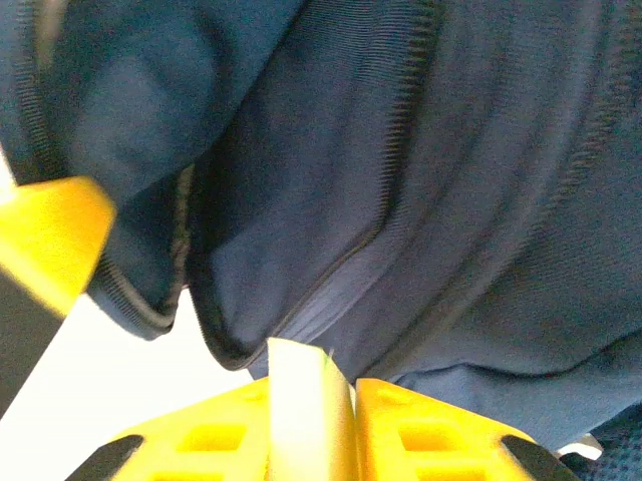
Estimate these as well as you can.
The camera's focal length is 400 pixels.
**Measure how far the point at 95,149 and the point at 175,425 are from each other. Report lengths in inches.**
Going straight from the point at 95,149 to the point at 175,425 covers 4 inches.

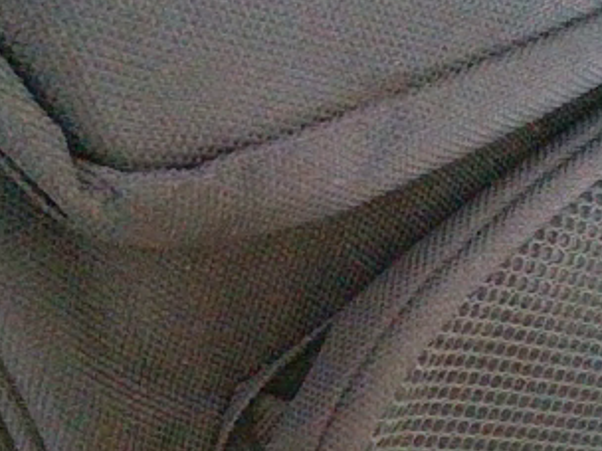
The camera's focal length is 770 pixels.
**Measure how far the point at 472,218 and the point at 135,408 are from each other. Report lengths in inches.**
Going straight from the point at 472,218 to the point at 135,408 covers 2 inches.

